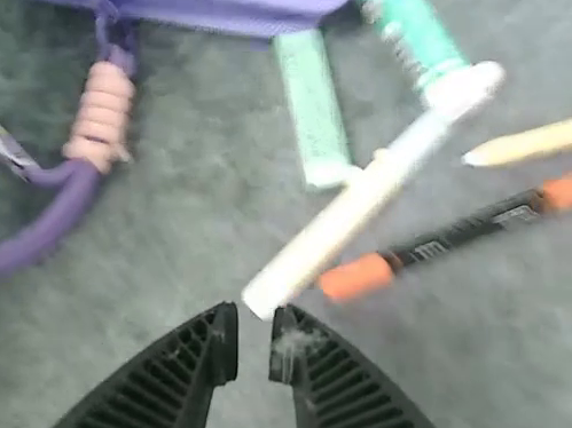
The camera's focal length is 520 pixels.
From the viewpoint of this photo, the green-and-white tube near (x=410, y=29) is 8.1 in away.
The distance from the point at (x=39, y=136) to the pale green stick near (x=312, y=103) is 4.1 in.
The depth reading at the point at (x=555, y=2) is 9.5 in.
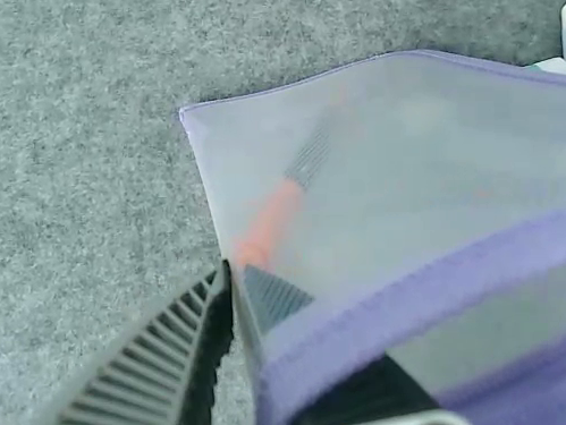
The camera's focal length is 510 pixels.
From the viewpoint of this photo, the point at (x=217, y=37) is 11.2 in away.
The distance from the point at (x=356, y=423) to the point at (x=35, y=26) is 11.8 in.
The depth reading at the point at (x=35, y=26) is 11.5 in.
